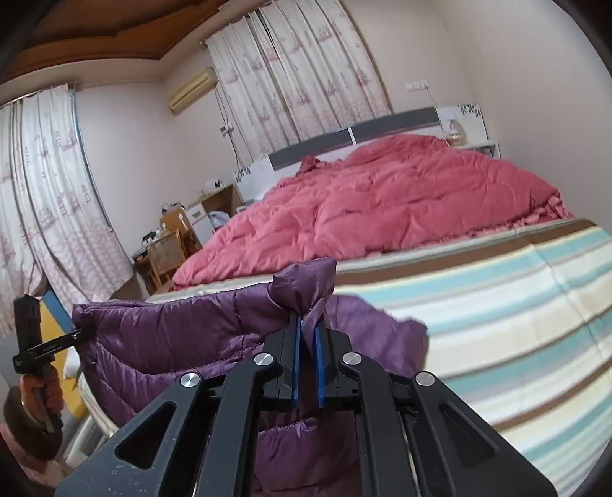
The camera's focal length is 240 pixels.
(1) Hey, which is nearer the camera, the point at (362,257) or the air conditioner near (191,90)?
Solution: the point at (362,257)
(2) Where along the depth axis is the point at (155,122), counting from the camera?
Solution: 2.15 meters
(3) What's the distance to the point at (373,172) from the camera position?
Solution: 1.23 meters
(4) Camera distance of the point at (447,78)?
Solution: 1.54 meters
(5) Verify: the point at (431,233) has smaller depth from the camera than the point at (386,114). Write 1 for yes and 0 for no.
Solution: 1
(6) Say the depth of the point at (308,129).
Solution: 2.20 meters
